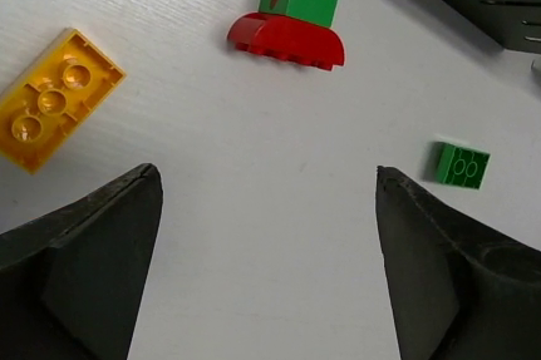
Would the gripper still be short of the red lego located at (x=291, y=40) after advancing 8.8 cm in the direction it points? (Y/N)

Y

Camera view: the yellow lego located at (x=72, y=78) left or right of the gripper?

Relative to my fingers, the yellow lego located at (x=72, y=78) is on my left.

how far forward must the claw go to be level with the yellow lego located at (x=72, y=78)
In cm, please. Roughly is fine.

The approach-axis offset between the TCP and the yellow lego located at (x=72, y=78) is 8 cm.

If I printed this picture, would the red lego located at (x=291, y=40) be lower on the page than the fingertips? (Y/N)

N.

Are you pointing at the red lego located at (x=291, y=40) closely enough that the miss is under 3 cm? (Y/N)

N

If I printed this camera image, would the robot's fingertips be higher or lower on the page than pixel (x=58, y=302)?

In the camera image, the robot's fingertips appear higher than pixel (x=58, y=302).

